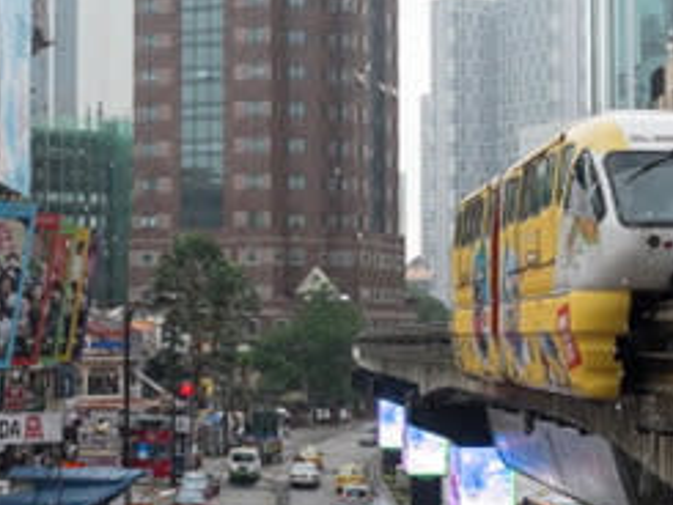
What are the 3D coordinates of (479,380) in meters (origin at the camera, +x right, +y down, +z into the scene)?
(3.32, 2.97, 39.74)

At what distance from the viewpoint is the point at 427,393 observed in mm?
52747

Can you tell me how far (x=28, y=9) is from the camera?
6549 centimetres

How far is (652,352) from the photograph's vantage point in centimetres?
2291

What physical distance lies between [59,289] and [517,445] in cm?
2259

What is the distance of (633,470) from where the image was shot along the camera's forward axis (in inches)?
1017

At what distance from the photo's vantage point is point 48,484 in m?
53.3

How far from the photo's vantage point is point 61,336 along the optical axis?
200 feet

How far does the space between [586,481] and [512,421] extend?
515 inches

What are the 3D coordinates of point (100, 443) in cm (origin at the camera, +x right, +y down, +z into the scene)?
(-1089, 880, 7826)

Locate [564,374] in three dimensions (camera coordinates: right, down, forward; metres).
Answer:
(3.29, 1.77, 24.74)

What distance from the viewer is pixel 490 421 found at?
51282mm

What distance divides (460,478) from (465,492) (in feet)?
1.86

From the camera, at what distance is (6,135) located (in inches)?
2460

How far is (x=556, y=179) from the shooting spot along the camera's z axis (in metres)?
25.6

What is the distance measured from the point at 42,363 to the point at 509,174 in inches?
1313
